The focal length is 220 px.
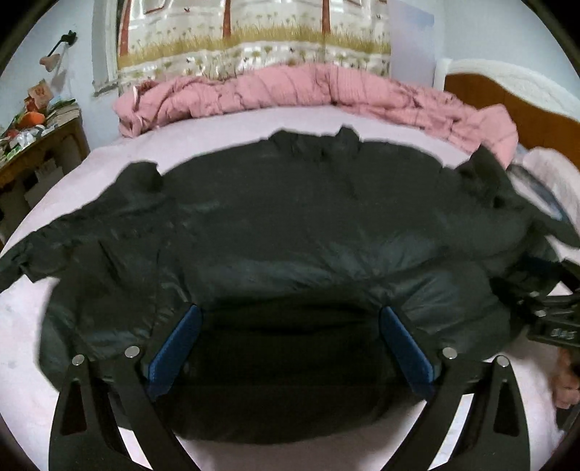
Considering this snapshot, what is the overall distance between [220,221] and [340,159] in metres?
0.224

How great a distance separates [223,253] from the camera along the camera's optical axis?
17.4cm

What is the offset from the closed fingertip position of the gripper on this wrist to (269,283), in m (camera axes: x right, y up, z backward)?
(-0.012, 0.006, -0.019)

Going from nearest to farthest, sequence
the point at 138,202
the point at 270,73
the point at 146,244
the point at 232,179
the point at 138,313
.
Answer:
the point at 138,313, the point at 146,244, the point at 138,202, the point at 232,179, the point at 270,73

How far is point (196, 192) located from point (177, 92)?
0.774m

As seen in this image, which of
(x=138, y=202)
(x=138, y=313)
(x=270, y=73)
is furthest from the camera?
(x=270, y=73)

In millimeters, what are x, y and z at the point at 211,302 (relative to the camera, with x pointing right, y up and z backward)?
(-53, -42, -143)

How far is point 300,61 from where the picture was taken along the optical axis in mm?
830

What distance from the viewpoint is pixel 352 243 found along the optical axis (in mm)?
180

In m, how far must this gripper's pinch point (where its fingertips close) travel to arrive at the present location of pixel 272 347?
0.030

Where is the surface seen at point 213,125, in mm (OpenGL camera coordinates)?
(-235, 369, -607)

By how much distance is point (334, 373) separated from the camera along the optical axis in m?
0.103

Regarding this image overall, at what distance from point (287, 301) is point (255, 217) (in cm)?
9.9

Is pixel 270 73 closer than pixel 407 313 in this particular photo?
No

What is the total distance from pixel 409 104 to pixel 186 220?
0.868 meters

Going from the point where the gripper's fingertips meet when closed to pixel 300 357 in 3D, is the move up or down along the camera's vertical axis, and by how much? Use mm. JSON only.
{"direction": "down", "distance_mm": 29}

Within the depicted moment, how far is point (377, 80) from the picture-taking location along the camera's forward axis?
0.690m

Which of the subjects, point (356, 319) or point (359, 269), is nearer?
point (356, 319)

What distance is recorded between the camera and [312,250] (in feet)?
0.568

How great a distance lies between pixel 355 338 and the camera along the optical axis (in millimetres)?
116

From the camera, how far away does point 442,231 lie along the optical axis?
19.4 centimetres

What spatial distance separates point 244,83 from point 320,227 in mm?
847

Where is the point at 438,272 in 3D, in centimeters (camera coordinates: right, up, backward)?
(12.2, -2.5, -15.0)

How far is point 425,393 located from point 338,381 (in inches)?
2.18

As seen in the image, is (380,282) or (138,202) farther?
(138,202)

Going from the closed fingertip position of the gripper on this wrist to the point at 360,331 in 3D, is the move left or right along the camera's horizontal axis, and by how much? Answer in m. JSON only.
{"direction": "right", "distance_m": 0.043}

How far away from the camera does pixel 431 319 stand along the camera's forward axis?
12.0cm
